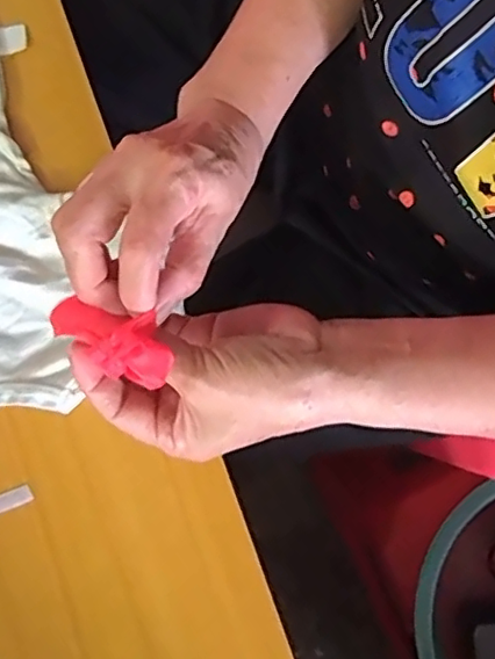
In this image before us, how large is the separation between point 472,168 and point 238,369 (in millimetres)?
136

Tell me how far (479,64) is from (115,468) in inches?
11.85

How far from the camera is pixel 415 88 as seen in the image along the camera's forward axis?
0.914 feet

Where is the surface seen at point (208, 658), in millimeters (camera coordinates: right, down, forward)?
(-21, 182, 401)

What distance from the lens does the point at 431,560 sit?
54.6 cm

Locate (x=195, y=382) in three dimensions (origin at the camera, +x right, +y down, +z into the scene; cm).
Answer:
(-2.3, 2.3, 30.9)

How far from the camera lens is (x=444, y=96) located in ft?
0.865

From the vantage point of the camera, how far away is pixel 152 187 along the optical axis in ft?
0.959

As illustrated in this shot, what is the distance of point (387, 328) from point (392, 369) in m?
0.029

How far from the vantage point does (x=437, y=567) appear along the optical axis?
0.540 metres

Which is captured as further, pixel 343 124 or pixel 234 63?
pixel 343 124

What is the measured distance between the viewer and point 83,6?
1.548 ft

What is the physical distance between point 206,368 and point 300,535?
72.4 cm

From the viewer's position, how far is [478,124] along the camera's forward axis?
259mm

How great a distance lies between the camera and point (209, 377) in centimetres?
30.8

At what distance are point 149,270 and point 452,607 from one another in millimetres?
466

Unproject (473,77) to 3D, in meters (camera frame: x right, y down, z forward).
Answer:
(0.089, -0.099, 0.249)

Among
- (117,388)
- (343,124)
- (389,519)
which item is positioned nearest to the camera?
(117,388)

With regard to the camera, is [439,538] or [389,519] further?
[389,519]

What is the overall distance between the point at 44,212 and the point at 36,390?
0.356 feet

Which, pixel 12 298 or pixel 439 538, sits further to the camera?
pixel 439 538

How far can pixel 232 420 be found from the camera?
321 mm

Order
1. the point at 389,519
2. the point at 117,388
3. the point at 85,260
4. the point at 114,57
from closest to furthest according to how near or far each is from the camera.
the point at 85,260
the point at 117,388
the point at 114,57
the point at 389,519
